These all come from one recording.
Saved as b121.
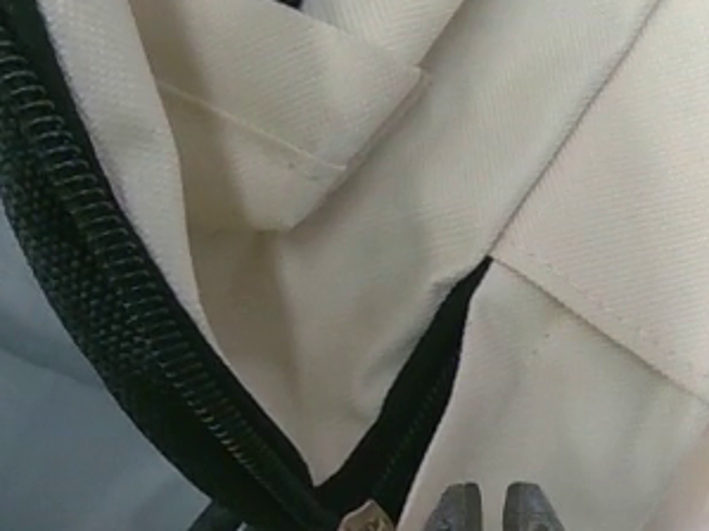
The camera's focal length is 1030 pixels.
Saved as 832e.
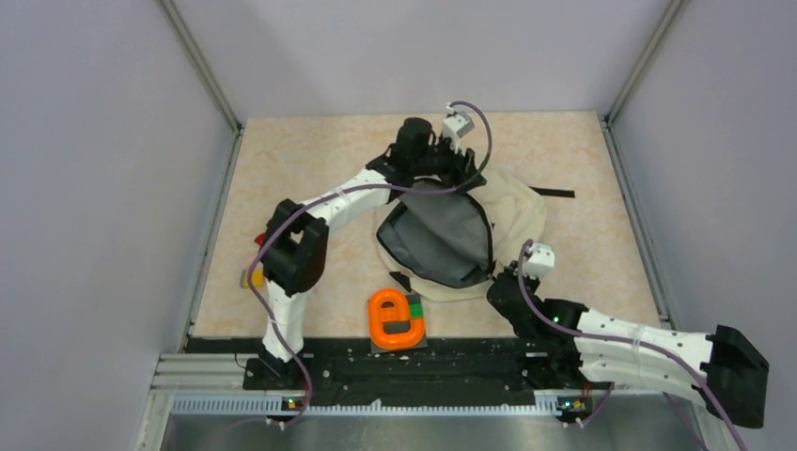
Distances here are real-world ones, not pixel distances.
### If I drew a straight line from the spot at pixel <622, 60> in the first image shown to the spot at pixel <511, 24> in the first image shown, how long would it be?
2.1 centimeters

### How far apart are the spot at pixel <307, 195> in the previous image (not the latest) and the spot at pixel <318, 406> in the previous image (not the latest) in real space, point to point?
3.5 centimeters

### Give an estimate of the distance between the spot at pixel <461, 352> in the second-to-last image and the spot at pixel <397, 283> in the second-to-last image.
1.6 centimeters

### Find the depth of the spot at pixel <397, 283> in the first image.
17.8 centimeters

